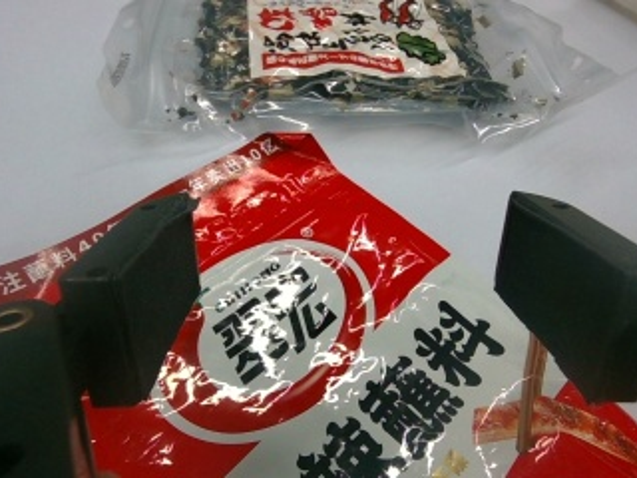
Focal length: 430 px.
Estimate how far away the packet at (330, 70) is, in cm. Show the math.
True size ≈ 26.7 cm
Endpoints: (104, 70), (610, 70)
Size in pixels = 610 − 104 = 506 px
Distance from the camera = focal length × true size ÷ size in pixels = 430 × 26.7 ÷ 506 = 22.7 cm
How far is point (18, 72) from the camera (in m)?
0.226
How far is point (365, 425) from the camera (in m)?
0.134
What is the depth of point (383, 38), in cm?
25.1
